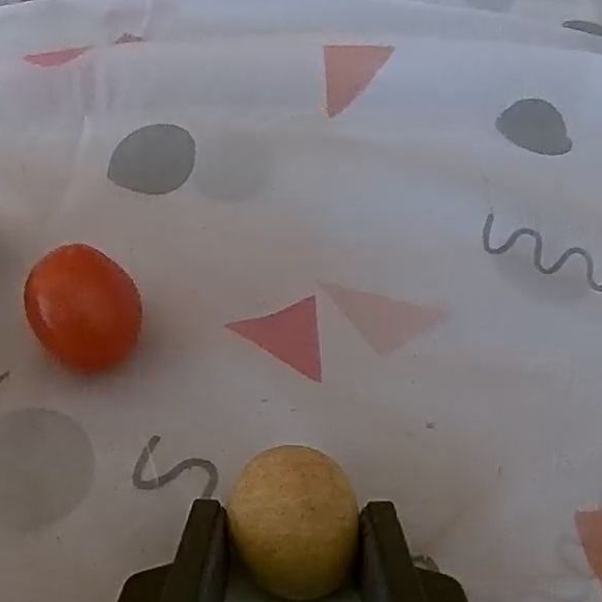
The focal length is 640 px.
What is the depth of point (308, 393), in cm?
14.8
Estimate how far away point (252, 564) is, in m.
0.112
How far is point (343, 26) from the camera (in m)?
0.265
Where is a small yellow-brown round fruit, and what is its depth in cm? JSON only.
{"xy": [291, 508], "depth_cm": 11.0}
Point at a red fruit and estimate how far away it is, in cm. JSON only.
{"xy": [83, 306], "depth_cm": 13.7}
